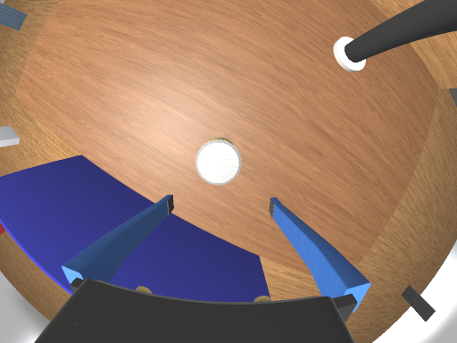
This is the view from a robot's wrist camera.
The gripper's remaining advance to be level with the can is 116 mm.
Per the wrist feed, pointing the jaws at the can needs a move up.
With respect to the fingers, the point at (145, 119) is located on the left.
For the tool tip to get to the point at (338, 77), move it 258 mm right, 197 mm up and 249 mm forward.
